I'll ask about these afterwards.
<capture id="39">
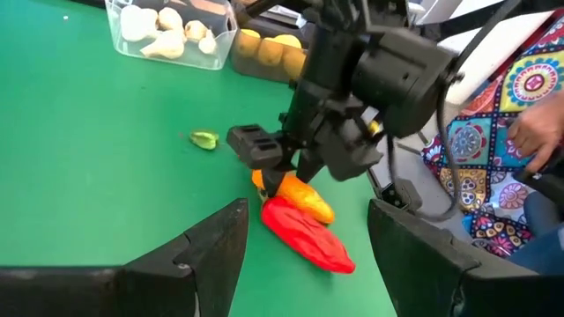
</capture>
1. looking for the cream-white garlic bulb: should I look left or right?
left
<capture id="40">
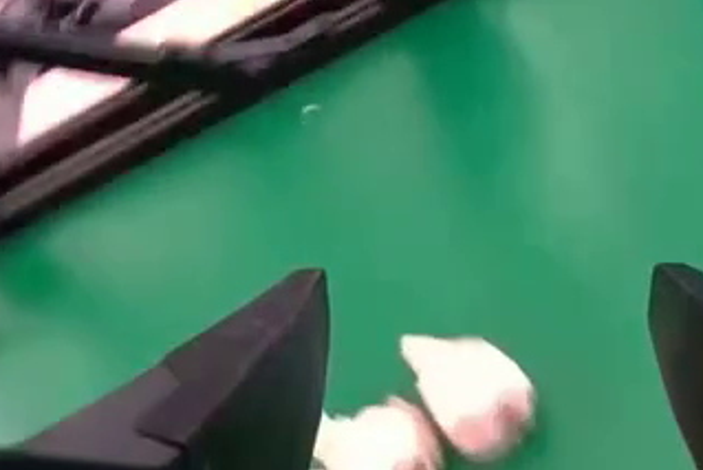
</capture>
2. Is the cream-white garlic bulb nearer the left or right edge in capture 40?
right
